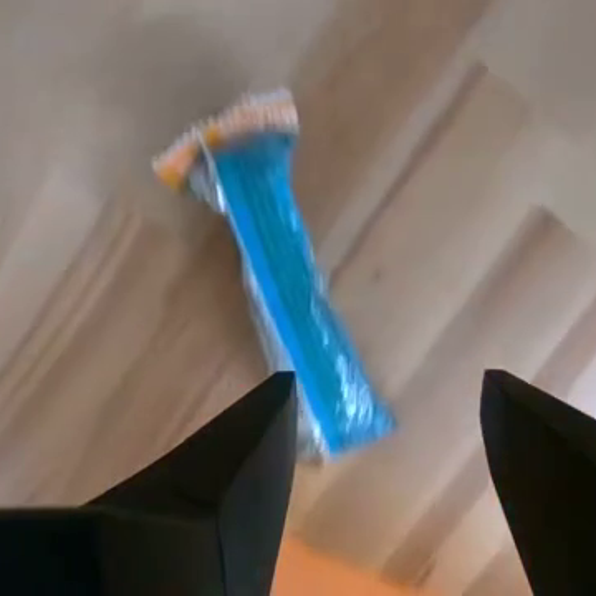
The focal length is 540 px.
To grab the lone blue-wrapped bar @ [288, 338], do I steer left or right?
Left.
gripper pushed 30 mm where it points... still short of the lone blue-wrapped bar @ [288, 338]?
Yes.
